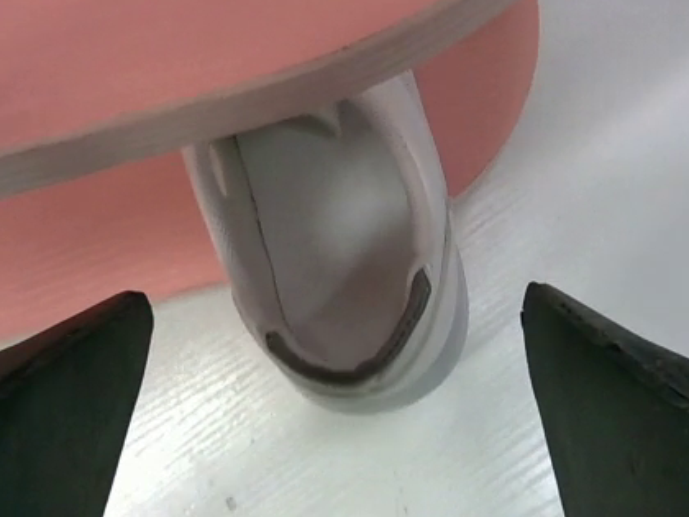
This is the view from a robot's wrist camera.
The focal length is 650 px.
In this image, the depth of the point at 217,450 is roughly 26 cm.
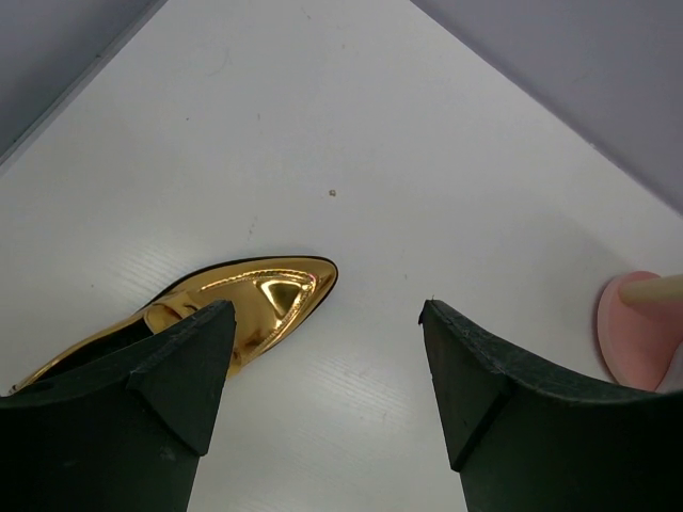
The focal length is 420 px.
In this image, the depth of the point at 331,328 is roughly 44 cm.
